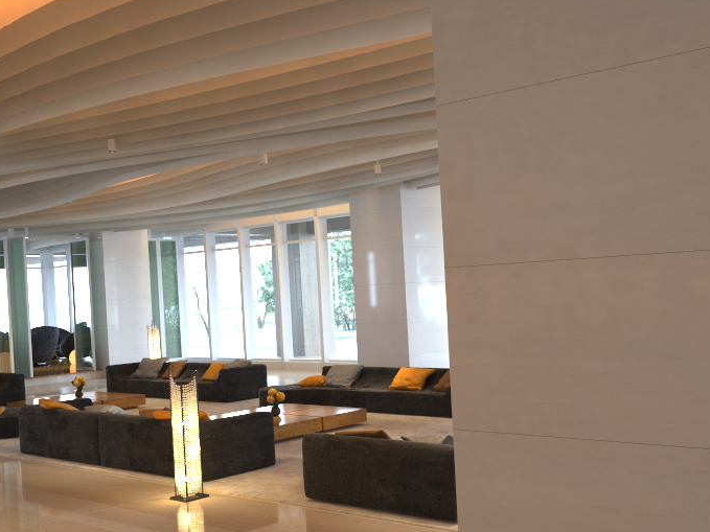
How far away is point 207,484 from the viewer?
353 inches

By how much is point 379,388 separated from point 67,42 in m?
7.83

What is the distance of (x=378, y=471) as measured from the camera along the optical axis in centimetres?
736

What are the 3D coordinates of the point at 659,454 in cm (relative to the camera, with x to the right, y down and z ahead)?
(99, 61, 295)

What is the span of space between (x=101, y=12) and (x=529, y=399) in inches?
200

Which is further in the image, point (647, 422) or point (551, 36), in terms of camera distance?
point (551, 36)

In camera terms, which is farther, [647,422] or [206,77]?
[206,77]

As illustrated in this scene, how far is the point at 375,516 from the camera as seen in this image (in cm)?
725

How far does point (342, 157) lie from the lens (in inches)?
496

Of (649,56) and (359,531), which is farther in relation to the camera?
(359,531)

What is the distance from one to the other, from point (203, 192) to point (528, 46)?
13227 mm

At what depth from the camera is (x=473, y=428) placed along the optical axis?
11.4ft

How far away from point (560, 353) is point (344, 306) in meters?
17.6

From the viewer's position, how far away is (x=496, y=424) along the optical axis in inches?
134

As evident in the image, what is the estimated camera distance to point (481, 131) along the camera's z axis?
3430 millimetres

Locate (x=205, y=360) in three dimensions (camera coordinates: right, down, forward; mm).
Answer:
(-3826, 2426, 24109)

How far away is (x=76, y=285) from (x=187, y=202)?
7560 mm

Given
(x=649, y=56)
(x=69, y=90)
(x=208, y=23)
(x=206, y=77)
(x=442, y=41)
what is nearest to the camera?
(x=649, y=56)

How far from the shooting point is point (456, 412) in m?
3.54

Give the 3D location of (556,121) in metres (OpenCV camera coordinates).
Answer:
(0.70, -0.50, 3.20)

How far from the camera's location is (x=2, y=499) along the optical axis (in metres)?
8.99

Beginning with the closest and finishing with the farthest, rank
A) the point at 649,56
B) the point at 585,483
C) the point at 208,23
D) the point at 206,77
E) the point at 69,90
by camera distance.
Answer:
the point at 649,56
the point at 585,483
the point at 208,23
the point at 206,77
the point at 69,90

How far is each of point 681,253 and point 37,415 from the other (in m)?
9.86
